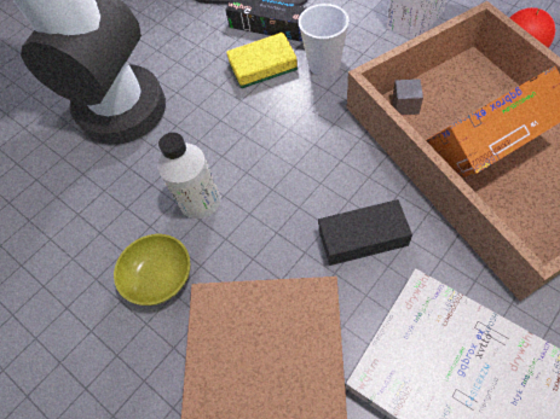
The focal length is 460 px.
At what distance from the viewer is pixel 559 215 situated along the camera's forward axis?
0.601 meters

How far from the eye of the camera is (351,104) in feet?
2.328

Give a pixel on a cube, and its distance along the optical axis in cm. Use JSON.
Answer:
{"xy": [408, 97], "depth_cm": 67.8}

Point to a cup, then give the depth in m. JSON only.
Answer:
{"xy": [325, 47], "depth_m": 0.708}

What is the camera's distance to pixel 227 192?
674 mm

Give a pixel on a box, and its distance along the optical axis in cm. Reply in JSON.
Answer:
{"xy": [364, 232], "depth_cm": 58.2}

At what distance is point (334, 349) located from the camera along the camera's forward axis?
523mm

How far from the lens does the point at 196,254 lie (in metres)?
0.630

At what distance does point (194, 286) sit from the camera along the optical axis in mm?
580

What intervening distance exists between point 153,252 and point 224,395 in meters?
0.219

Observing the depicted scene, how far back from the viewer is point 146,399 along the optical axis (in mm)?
542

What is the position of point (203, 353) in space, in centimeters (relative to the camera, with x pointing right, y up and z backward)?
(-8.9, -16.9, -53.7)

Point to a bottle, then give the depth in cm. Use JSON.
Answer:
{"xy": [188, 176], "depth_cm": 57.5}

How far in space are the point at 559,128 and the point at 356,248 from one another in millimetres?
374

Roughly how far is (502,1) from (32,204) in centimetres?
84.8

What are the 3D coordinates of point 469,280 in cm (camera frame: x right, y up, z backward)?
(24.2, -9.1, -57.2)

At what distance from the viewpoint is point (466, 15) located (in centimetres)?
70.1

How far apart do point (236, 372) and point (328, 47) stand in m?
0.486
